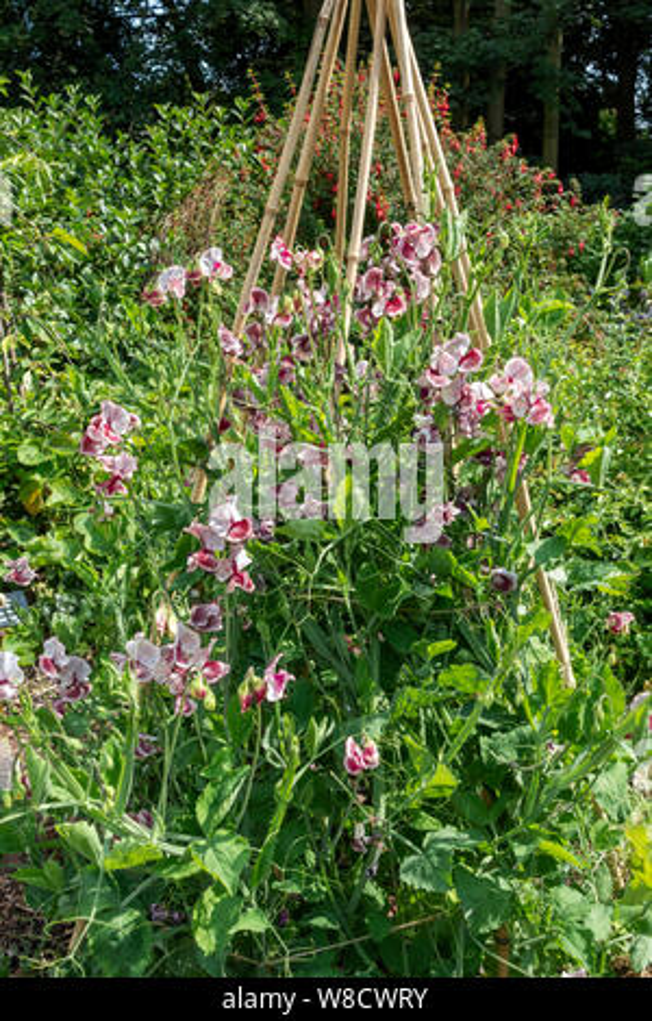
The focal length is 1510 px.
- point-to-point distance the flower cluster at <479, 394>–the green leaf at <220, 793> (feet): 1.8
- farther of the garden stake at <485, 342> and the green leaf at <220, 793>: garden stake
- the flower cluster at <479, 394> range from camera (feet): 5.9
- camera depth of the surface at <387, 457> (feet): 5.9
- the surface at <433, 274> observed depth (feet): 6.1
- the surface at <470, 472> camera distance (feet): 6.3
